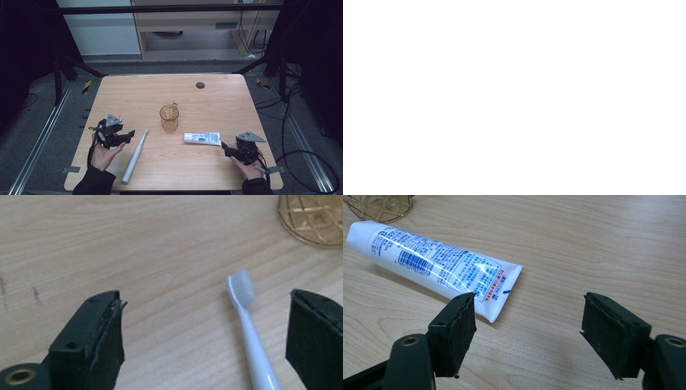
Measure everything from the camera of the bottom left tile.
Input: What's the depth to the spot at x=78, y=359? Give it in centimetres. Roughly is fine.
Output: The depth is 7 centimetres.
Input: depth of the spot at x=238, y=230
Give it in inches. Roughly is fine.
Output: I'd say 10 inches.
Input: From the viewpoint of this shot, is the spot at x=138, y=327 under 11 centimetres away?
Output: No
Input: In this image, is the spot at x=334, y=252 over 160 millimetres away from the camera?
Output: Yes
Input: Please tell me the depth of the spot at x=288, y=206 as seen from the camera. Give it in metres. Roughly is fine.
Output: Looks like 0.24 metres.
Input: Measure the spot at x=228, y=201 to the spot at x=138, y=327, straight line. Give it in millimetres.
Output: Best guess: 129 millimetres.
